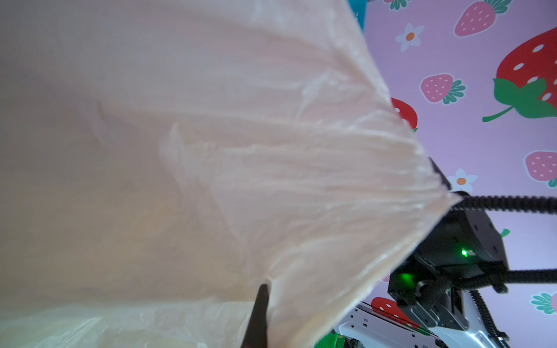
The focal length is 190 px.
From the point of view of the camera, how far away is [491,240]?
6.73 inches

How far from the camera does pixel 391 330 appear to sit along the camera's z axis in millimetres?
397

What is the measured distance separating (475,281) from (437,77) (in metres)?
0.56

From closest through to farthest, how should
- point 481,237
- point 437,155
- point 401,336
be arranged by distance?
point 481,237 < point 401,336 < point 437,155

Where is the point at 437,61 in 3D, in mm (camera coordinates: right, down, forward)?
(450, -304, 519)

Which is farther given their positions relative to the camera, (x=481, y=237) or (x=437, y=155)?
(x=437, y=155)

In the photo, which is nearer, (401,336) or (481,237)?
(481,237)

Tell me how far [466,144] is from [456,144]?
18 millimetres

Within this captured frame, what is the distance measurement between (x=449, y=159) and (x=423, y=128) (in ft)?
0.35

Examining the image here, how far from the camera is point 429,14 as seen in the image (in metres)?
0.51

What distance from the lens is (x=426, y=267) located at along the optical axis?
0.681 feet

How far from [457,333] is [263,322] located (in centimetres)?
30.3

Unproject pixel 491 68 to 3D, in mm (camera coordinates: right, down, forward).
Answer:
(533, -259, 468)

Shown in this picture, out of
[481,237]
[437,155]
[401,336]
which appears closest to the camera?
[481,237]

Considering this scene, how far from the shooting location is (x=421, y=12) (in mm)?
520

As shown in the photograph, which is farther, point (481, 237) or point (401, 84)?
point (401, 84)

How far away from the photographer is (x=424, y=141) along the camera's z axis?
22.37 inches

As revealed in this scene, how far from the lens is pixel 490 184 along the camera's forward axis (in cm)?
50.7

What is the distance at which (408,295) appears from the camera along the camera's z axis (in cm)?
22.4

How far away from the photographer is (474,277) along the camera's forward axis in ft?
0.59

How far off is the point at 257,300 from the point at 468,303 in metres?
0.30

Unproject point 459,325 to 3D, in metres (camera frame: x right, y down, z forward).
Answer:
(0.221, 0.155, 0.225)

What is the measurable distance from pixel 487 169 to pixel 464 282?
0.51 m
